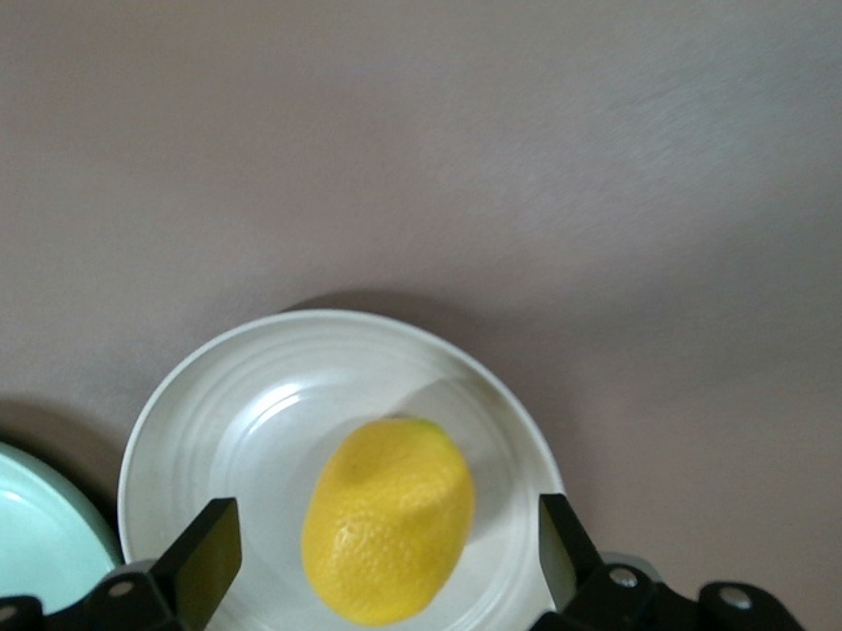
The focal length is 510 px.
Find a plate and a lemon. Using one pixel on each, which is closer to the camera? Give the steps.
Plate: at (244, 423), depth ≈ 23.5 cm
Lemon: at (390, 513), depth ≈ 18.1 cm
Depths: 18.1 < 23.5
Closer to the camera: lemon
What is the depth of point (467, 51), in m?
0.207
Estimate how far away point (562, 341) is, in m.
0.220
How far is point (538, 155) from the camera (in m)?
0.210
